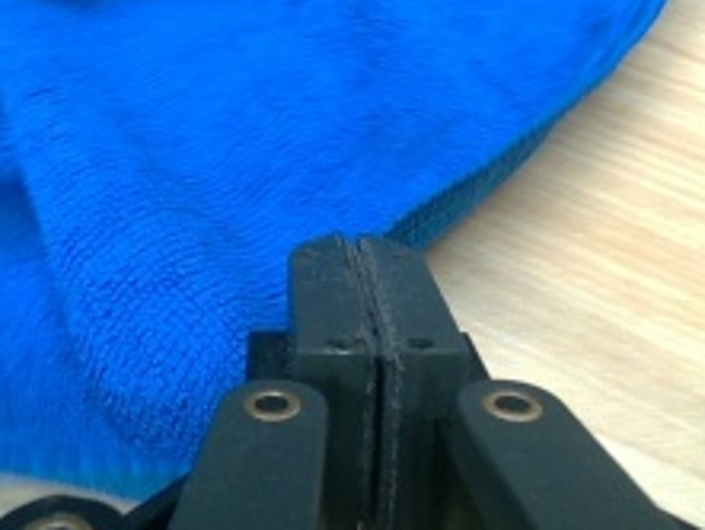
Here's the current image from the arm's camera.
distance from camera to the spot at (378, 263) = 9 centimeters
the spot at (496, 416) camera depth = 7 centimeters
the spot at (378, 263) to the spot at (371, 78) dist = 8 centimeters
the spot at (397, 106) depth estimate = 15 centimeters
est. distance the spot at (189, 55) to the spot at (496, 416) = 13 centimeters
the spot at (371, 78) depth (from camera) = 16 centimeters
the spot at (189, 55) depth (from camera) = 17 centimeters
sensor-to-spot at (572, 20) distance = 17 centimeters
